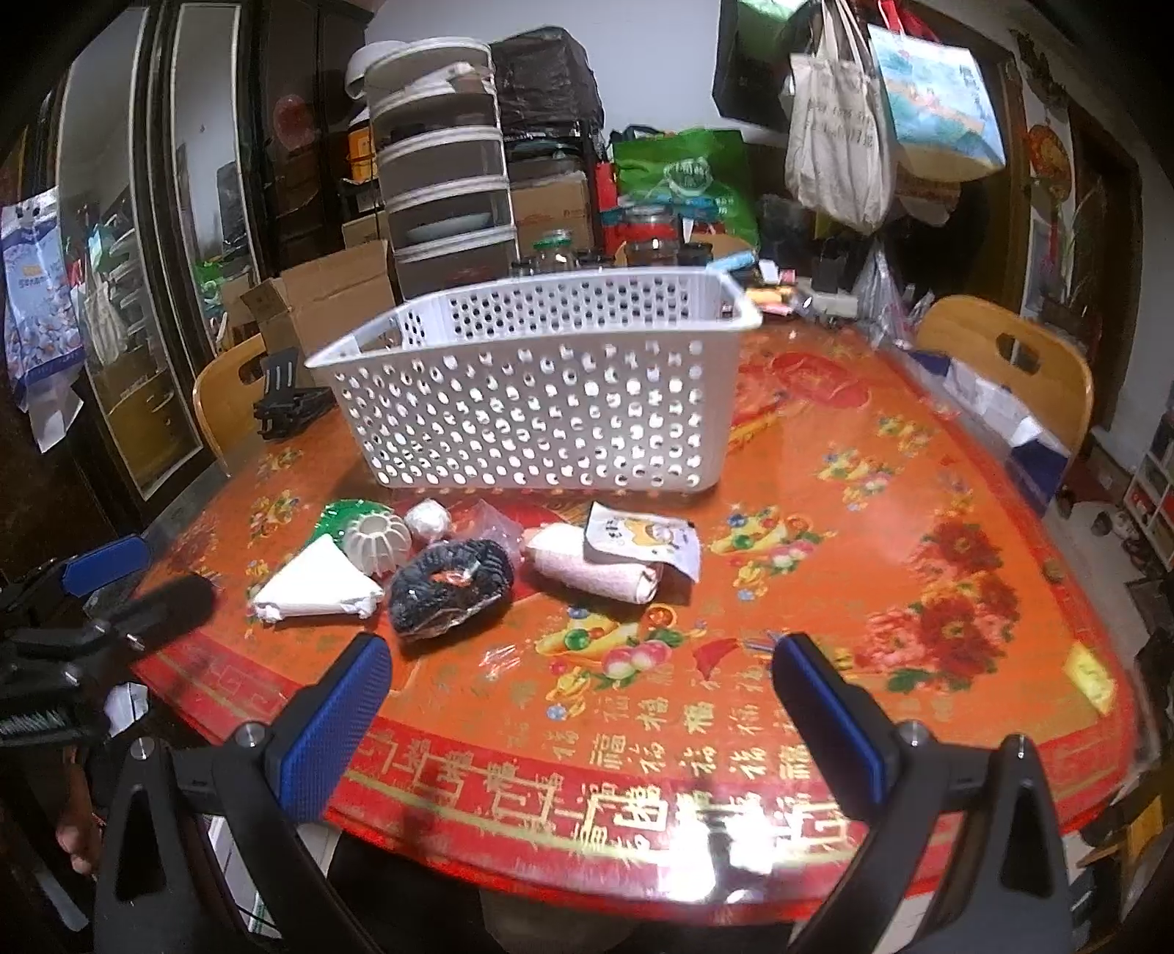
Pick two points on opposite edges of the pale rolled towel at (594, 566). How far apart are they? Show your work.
Real size: about 7.5 cm
Edge pixels: (529, 536), (655, 594)
Size in the image = sqrt((655 - 529)^2 + (594 - 536)^2) = 139 px
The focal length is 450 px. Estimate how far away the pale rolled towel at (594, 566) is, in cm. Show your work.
Depth = focal length * real size / size in the image = 450 * 7.5 / 139 = 24.3 cm
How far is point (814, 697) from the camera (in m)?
0.081
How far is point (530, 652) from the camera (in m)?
0.218
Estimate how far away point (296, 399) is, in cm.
46.8
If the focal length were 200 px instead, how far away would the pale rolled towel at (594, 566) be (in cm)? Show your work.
Depth = focal length * real size / size in the image = 200 * 7.5 / 139 = 10.8 cm
